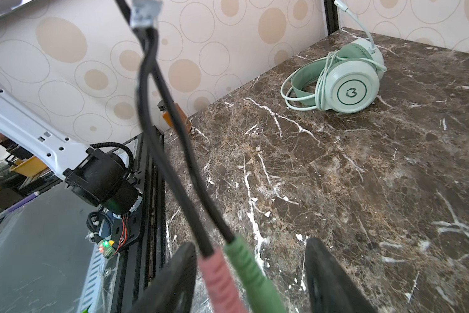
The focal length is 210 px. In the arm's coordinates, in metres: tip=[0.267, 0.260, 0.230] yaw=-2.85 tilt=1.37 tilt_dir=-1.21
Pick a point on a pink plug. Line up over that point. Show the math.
Pink plug: pixel (221, 283)
Where the gripper would land: below the picture
Gap right in the picture: about -0.009 m
Gap up in the picture: about -0.013 m (measured parallel to the ground, though from here the point appears above the landing spot)
Picture right, in the arm's axes = (cos(yaw), sin(yaw)) = (cos(-2.85), sin(-2.85)) = (-0.958, -0.287)
Picture up, in the arm's axes = (-sin(yaw), cos(yaw)) = (0.287, -0.958)
Move = gap right * picture right + gap up * picture up = -0.009 * (-0.958, -0.287) + (-0.013) * (0.287, -0.958) = (0.005, 0.015) m
Target = tip + move = (0.267, 0.260) + (0.005, 0.015) = (0.272, 0.275) m
Distance to move = sqrt(0.005^2 + 0.015^2) = 0.016 m
Already lined up (within 0.02 m)? 0.016 < 0.02, so yes
